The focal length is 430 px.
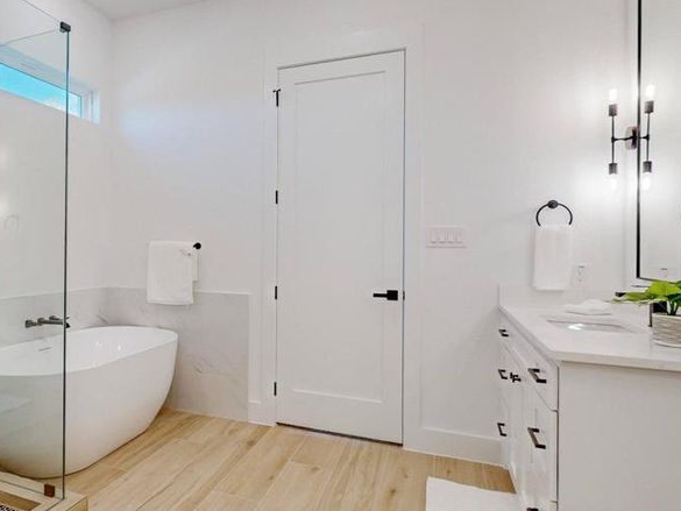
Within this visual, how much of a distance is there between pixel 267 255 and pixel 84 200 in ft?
4.61

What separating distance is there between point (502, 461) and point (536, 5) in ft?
7.94

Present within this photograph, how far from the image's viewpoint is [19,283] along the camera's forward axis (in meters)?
2.24

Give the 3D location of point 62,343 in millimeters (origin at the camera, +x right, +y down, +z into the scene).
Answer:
(-1387, 437, 2071)

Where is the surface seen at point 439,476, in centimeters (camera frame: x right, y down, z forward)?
(49, 111, 224)

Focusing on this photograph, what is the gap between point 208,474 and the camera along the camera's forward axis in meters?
2.17

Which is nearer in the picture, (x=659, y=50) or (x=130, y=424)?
(x=659, y=50)

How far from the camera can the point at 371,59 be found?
2.55 m

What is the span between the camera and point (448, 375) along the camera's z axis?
2460 millimetres

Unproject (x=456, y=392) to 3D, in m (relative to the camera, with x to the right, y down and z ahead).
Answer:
(0.63, 0.76, 2.45)

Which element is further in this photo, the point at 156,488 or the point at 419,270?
the point at 419,270

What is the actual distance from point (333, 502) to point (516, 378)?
0.99 meters

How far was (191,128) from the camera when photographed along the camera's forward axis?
2907 mm

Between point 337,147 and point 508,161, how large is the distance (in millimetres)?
967

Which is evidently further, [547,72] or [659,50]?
[547,72]

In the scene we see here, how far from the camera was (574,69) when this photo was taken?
2.27 m

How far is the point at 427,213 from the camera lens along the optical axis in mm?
2470

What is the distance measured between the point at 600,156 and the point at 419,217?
3.07ft

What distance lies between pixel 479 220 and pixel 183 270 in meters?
1.90

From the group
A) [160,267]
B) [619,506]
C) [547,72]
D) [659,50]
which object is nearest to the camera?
[619,506]

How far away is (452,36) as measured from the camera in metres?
2.43

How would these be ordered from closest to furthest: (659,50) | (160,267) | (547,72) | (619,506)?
(619,506), (659,50), (547,72), (160,267)

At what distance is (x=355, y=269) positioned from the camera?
2603 mm
